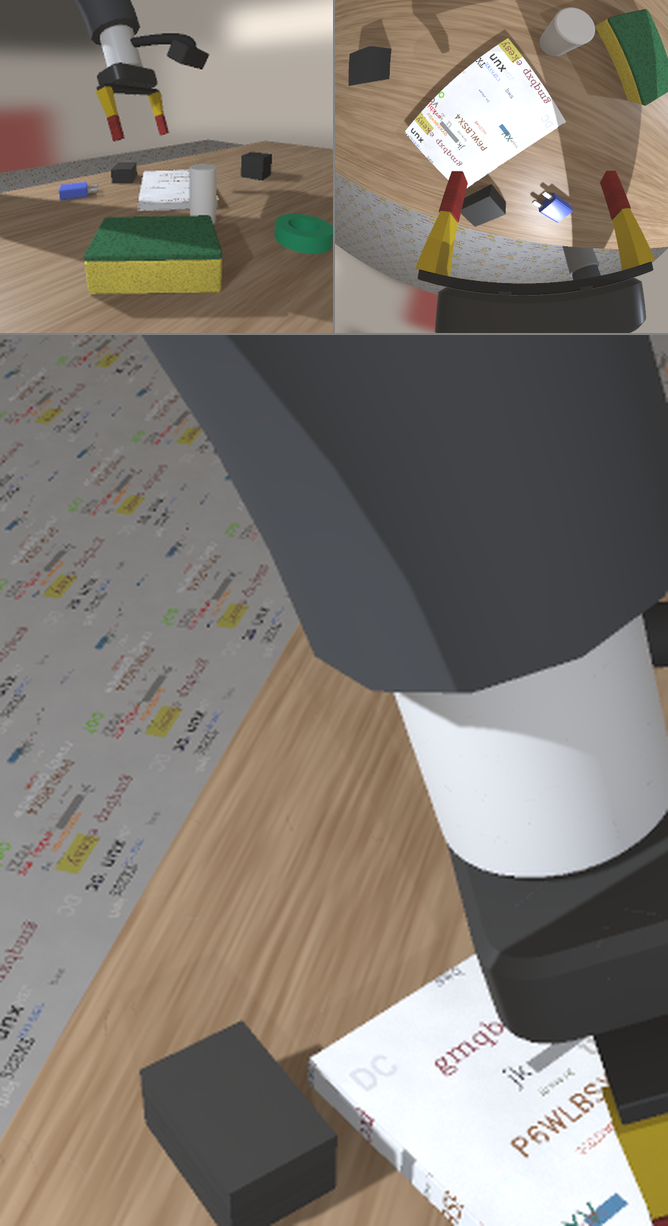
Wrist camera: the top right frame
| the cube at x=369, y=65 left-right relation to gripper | left |
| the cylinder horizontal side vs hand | right |
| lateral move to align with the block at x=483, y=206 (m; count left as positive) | 0.064 |
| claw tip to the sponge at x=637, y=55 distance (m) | 0.184 |
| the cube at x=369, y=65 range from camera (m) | 0.111 |
